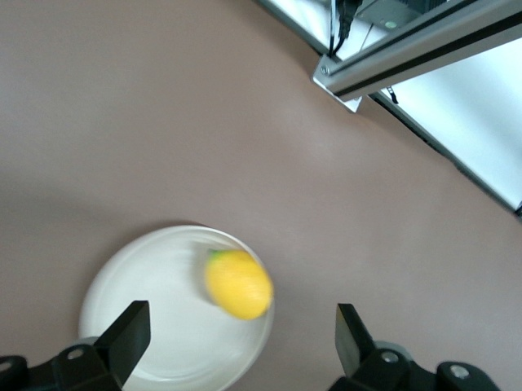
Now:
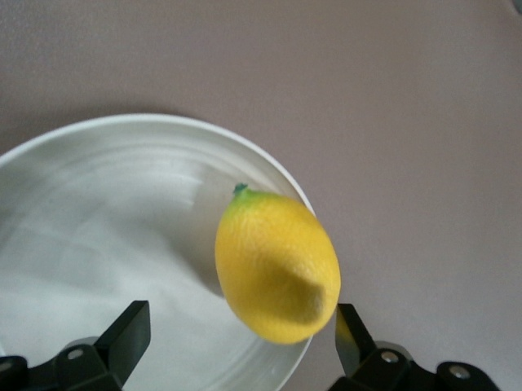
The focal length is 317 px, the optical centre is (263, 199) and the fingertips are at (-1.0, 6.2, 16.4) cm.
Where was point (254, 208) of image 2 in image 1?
[218, 259]
